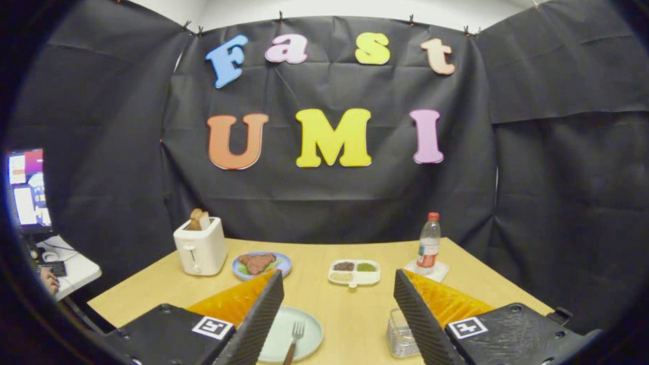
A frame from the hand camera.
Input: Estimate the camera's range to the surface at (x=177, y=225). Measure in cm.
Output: 99.9
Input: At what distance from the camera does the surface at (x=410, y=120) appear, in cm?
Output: 99.9
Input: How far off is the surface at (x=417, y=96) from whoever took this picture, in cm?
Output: 98.3
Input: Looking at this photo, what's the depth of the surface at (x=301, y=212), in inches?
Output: 41.6
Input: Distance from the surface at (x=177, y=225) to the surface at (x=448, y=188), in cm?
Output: 143.1
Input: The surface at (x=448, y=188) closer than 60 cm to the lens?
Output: No
